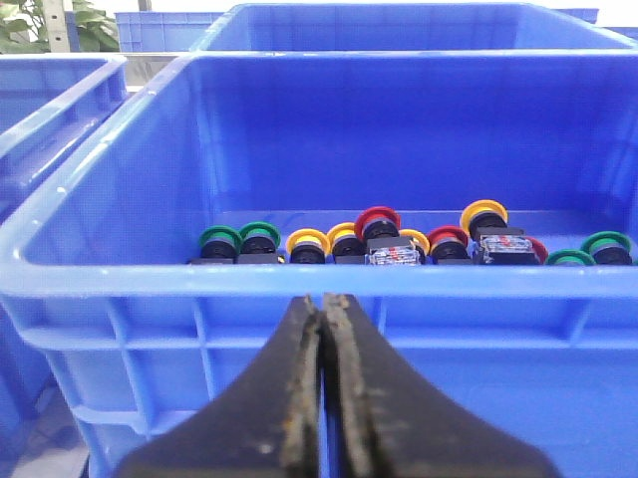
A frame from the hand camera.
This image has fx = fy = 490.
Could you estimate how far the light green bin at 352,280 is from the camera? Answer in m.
This photo doesn't show any light green bin.
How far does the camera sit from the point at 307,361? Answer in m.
roughly 0.087 m
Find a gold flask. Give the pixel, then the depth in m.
I can't find the gold flask in this picture.
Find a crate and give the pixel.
319,148
